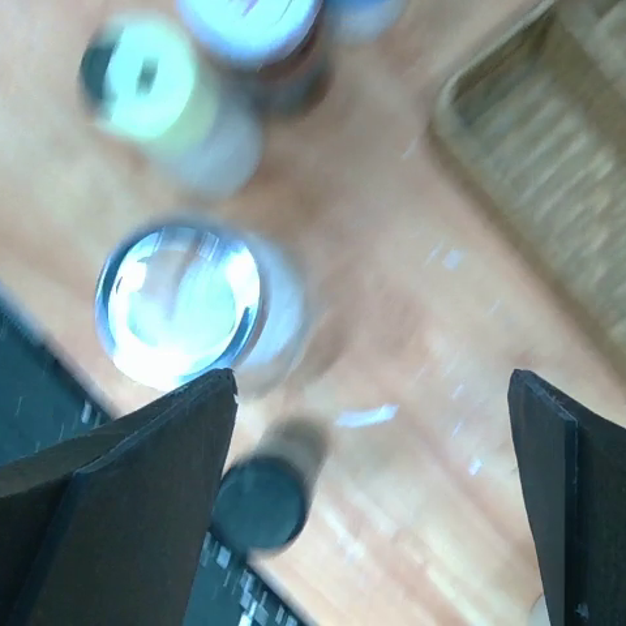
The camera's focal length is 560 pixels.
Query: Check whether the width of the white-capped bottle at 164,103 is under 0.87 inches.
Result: no
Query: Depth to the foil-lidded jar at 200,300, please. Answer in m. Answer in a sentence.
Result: Along the camera's viewing axis, the foil-lidded jar at 200,300 is 0.235 metres out.
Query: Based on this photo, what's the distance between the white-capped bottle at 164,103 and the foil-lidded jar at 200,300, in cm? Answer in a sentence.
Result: From the white-capped bottle at 164,103 to the foil-lidded jar at 200,300 it is 8.2 centimetres.
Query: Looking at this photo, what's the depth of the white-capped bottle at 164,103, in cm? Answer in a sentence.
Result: The white-capped bottle at 164,103 is at a depth of 22.8 centimetres.
